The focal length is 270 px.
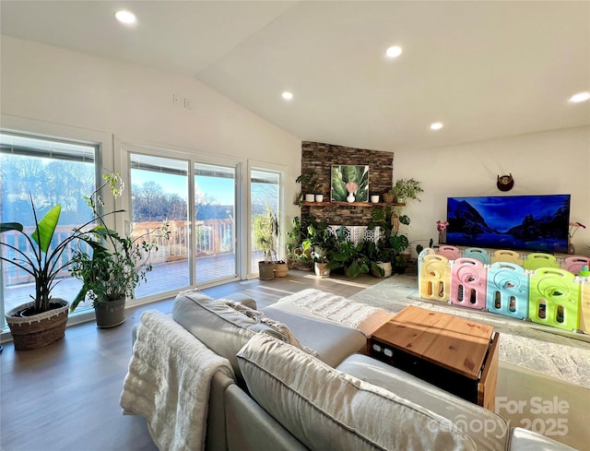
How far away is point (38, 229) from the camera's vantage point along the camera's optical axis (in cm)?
249

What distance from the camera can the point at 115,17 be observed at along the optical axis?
2.50 metres

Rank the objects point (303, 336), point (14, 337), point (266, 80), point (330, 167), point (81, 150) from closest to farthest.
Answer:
point (303, 336) < point (14, 337) < point (81, 150) < point (266, 80) < point (330, 167)

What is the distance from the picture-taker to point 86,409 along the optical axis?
1776 mm

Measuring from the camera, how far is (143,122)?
11.3 feet

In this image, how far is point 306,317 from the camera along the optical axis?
2.19 m

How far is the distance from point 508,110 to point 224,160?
4.34m

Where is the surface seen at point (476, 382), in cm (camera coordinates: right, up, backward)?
(95, -82, -140)

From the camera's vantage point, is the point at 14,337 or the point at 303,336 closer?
the point at 303,336

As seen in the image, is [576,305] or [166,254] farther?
[166,254]

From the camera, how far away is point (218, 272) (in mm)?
4578

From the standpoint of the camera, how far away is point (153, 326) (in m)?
1.49

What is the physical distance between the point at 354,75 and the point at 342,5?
1.04 m

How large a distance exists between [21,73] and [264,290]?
372 centimetres

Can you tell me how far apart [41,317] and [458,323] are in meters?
3.63

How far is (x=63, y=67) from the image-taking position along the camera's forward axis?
111 inches

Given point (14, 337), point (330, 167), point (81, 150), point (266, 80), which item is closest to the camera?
point (14, 337)

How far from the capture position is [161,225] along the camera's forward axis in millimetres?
3758

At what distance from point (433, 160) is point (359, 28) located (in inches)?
151

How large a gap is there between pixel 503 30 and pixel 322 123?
269cm

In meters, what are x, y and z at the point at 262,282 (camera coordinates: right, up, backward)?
(-0.58, -1.01, -4.71)

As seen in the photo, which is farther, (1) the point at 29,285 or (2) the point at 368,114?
(2) the point at 368,114

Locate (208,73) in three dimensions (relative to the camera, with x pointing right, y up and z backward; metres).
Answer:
(-1.21, 2.14, -3.74)
